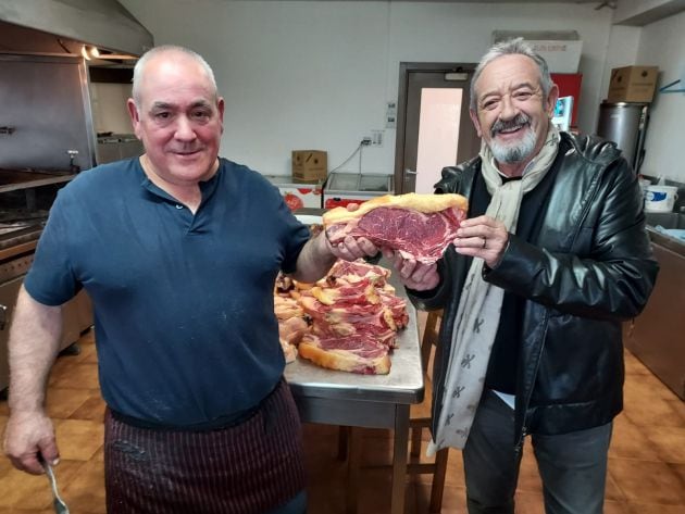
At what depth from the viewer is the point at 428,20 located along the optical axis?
17.7 ft

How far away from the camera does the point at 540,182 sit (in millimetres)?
1416

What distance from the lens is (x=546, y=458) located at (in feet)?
4.83

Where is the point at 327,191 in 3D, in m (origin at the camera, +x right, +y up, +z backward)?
(-0.17, 0.75, -5.43)

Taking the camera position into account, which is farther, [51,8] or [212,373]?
[51,8]

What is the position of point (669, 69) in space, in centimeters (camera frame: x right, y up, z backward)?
(311, 179, -451)

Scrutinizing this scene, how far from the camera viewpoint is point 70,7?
3.19 metres

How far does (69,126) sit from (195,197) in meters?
3.45

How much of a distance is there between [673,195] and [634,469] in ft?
8.05

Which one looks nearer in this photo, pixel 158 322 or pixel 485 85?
pixel 158 322

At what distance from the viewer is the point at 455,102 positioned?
5652 mm

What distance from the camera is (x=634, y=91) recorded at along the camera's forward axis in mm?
4578

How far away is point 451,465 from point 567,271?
1682 millimetres

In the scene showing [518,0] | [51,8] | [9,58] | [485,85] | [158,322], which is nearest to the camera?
[158,322]

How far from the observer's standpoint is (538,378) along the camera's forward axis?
137cm

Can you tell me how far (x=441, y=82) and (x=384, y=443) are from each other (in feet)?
14.3

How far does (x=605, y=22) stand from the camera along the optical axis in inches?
208

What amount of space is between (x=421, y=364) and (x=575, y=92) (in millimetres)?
4485

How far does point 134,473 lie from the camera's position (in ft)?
4.26

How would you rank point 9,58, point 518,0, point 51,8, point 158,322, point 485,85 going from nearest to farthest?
point 158,322 < point 485,85 < point 51,8 < point 9,58 < point 518,0

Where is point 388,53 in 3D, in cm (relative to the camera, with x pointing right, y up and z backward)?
(54, 238, -555)

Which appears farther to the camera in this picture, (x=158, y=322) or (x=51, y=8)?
(x=51, y=8)

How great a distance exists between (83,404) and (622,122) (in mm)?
5269
